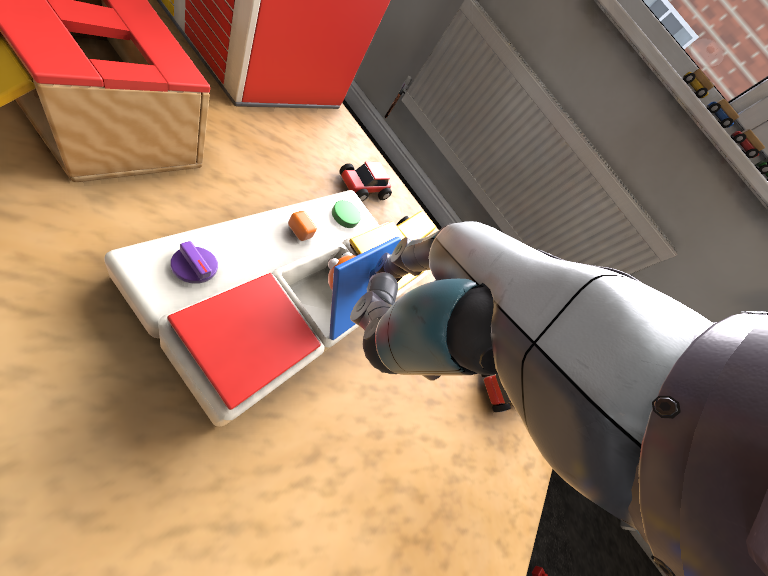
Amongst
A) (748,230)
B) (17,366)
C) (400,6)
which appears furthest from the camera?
(400,6)

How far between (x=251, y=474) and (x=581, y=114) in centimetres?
141.0

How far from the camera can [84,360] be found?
227 mm

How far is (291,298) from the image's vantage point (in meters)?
0.28

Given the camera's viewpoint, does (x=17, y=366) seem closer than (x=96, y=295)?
Yes

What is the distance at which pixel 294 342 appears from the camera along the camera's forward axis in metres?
0.26

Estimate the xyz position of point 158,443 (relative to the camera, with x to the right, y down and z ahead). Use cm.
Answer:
(-17.9, 12.3, 22.9)

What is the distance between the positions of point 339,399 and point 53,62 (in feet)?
1.19

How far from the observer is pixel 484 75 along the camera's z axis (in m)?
1.11

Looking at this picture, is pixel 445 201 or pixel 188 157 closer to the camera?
pixel 188 157

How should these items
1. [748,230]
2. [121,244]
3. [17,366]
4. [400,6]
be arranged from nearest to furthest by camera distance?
[17,366] → [121,244] → [748,230] → [400,6]

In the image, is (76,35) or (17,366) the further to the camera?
(76,35)

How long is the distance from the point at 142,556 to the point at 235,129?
46.6 centimetres

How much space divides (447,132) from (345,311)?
1274 mm

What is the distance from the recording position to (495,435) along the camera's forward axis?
1.387 ft

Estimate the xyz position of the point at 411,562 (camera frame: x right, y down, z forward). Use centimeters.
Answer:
(2.8, 27.5, 28.9)

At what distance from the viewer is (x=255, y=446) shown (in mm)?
262

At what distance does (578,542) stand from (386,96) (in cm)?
212.4

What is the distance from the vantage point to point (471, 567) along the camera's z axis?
31.9 cm

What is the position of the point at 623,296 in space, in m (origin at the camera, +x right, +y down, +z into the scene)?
(0.055, 0.002, 0.067)

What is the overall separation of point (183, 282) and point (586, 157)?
4.135 ft

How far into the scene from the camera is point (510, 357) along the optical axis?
7.8 cm

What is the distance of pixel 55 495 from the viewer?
0.19 m
